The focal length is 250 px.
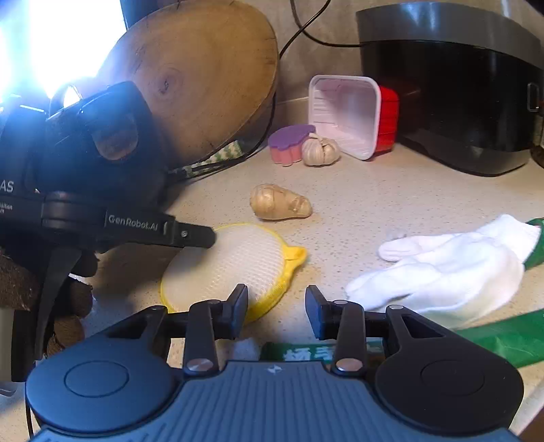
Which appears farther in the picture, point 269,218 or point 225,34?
point 225,34

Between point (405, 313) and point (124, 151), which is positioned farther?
point (124, 151)

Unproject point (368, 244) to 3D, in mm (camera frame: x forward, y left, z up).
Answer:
(202, -78, -9)

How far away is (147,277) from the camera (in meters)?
0.227

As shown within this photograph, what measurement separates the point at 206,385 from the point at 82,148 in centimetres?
26.0

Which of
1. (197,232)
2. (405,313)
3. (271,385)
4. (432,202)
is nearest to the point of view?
(271,385)

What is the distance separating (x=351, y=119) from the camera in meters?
0.384

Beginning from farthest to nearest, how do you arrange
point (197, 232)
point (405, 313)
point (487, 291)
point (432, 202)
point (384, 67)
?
point (384, 67)
point (432, 202)
point (197, 232)
point (487, 291)
point (405, 313)

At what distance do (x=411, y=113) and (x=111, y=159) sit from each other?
1.246 ft

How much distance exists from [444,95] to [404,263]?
233 millimetres

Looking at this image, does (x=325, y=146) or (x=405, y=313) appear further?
(x=325, y=146)

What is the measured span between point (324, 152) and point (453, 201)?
0.172 m

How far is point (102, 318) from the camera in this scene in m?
0.194

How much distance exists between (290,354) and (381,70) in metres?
0.396

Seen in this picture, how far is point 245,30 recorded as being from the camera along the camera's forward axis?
12.30 inches

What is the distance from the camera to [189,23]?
0.312 m

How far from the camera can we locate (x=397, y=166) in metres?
0.295

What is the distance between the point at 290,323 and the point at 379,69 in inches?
14.88

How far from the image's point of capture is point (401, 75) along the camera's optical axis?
272mm

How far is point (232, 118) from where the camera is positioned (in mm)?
366

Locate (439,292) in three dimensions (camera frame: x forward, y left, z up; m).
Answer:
(0.123, -0.095, -0.033)

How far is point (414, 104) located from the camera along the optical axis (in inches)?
10.92

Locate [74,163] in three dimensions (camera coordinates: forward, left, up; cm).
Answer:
(19.5, 20.3, 7.3)
